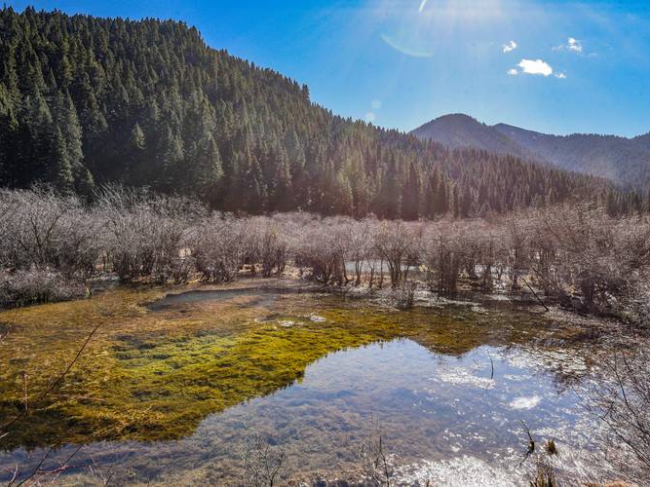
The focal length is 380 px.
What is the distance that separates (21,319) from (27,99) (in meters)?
63.5

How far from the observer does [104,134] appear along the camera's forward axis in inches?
2901

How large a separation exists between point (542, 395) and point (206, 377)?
32.3 feet

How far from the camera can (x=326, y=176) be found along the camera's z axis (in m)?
79.8

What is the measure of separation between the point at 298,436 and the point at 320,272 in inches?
904

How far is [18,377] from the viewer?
1073 centimetres

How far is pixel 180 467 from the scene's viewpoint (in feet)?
24.6

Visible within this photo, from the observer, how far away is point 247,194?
2812 inches

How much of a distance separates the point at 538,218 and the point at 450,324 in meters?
14.4

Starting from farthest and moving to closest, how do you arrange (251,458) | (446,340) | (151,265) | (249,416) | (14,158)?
(14,158) > (151,265) > (446,340) > (249,416) > (251,458)

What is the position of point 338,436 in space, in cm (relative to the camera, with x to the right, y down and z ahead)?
(31, 445, 881)

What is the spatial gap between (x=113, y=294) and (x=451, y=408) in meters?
21.3

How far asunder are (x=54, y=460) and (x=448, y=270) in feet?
79.6

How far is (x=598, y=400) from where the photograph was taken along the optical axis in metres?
9.52

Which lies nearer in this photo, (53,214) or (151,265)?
(53,214)

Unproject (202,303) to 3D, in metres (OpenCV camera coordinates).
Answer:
(-7.17, 3.50, 22.13)

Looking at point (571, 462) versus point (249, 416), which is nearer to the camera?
point (571, 462)

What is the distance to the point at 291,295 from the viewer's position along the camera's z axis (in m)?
25.5

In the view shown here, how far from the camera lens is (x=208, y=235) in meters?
31.2

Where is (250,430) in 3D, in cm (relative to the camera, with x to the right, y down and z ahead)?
(-174, 440, 892)

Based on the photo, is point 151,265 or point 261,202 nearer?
point 151,265

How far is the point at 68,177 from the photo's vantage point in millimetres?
52054

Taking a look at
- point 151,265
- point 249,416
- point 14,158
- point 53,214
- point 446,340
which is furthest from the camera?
point 14,158
